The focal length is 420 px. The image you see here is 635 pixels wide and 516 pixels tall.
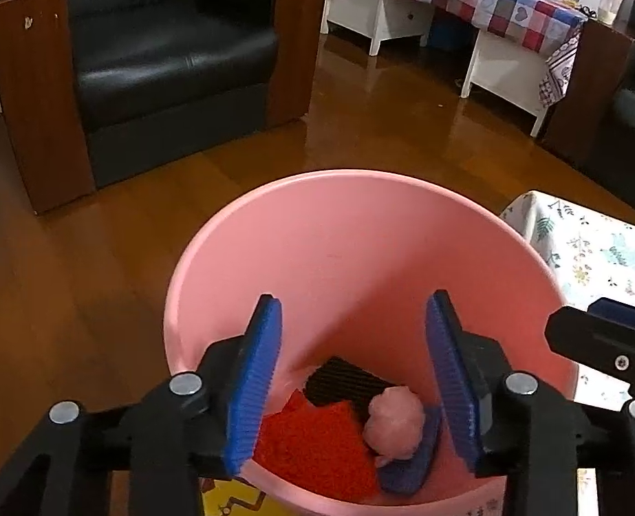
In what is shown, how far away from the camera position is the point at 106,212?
37.05 inches

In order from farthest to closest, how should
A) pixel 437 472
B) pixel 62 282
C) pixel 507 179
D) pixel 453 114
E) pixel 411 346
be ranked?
1. pixel 453 114
2. pixel 507 179
3. pixel 62 282
4. pixel 411 346
5. pixel 437 472

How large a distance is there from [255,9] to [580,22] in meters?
1.076

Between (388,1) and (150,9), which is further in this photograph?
(388,1)

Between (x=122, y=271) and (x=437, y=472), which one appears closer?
(x=437, y=472)

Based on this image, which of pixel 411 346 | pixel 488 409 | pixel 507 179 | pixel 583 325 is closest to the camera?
pixel 488 409

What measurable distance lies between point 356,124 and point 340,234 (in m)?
1.148

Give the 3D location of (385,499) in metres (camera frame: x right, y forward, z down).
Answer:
(0.050, 0.303, 0.200)

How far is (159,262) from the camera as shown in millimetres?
866

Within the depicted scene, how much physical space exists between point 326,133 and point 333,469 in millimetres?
1143

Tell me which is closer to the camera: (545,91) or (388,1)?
(545,91)

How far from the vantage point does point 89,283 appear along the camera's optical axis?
801 millimetres

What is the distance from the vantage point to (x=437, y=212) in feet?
0.936

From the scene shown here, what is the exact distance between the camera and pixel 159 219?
3.132 ft

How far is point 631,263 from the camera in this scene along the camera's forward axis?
0.298 meters

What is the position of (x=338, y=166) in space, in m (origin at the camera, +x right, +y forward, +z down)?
(0.060, 1.186, -0.258)

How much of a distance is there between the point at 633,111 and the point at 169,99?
139.5 cm

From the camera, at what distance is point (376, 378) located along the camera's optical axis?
41.0 centimetres

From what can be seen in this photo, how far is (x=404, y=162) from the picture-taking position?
124.1 cm

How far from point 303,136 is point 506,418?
4.151ft

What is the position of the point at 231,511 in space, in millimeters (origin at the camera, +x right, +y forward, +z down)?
(-81, 330, 233)

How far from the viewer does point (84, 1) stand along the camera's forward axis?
36.71 inches
